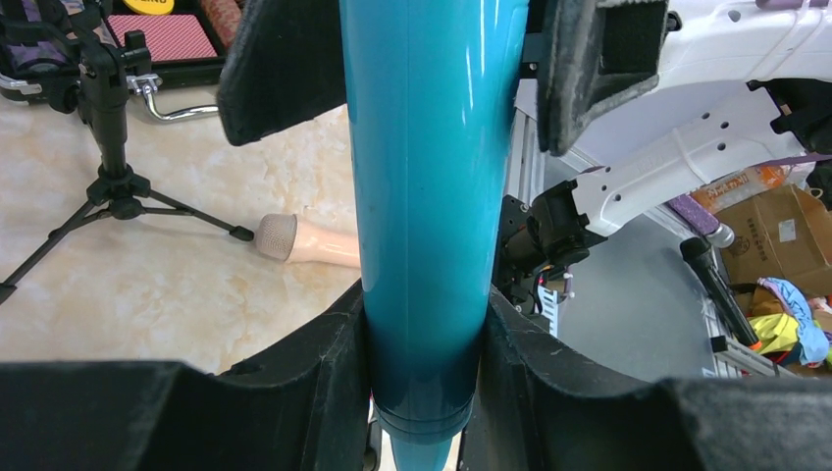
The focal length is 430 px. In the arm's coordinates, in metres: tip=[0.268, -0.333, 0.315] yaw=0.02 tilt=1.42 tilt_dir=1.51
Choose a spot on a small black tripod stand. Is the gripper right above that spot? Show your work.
Small black tripod stand: pixel (96, 95)
Spot straight below the gripper: (269, 406)
Error right in the image ≈ -0.156 m
Error up in the image ≈ 0.136 m
Image right, in the arm's axes = (cos(yaw), sin(yaw)) = (cos(0.02), sin(0.02)) = (1.000, 0.020)
Image up, in the arm's axes = (-sin(yaw), cos(yaw)) = (-0.020, 1.000)
Move = error right × image right + error up × image up = -0.156 × (1.000, 0.020) + 0.136 × (-0.020, 1.000) = (-0.159, 0.133) m
New position = tip + move = (0.268, -0.333) + (-0.159, 0.133) = (0.109, -0.200) m
Distance to move = √((-0.159)² + 0.133²) = 0.207 m
Lined up (within 0.02 m)? 0.207 ≥ 0.02, so no
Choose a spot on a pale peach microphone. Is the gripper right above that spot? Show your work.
Pale peach microphone: pixel (289, 239)
Spot straight below the gripper: (269, 406)
Error right in the image ≈ -0.015 m (as if seen from straight overhead; perspective puts the point's pixel right of the landing spot)
Error up in the image ≈ 0.145 m
Image right, in the arm's axes = (cos(yaw), sin(yaw)) = (cos(0.02), sin(0.02)) = (1.000, 0.020)
Image up, in the arm's axes = (-sin(yaw), cos(yaw)) = (-0.020, 1.000)
Move = error right × image right + error up × image up = -0.015 × (1.000, 0.020) + 0.145 × (-0.020, 1.000) = (-0.018, 0.145) m
New position = tip + move = (0.268, -0.333) + (-0.018, 0.145) = (0.250, -0.188) m
Distance to move = √((-0.018)² + 0.145²) = 0.146 m
Lined up (within 0.02 m)? 0.146 ≥ 0.02, so no
